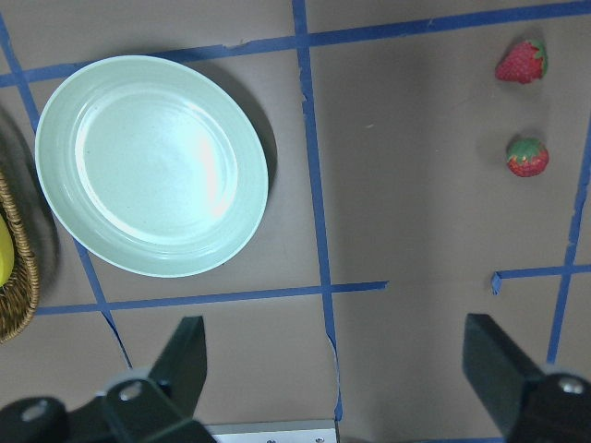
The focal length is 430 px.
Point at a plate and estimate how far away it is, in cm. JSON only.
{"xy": [152, 166], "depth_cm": 38.0}
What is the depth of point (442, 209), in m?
0.40
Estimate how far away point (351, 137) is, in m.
0.37
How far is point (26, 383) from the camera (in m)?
0.51
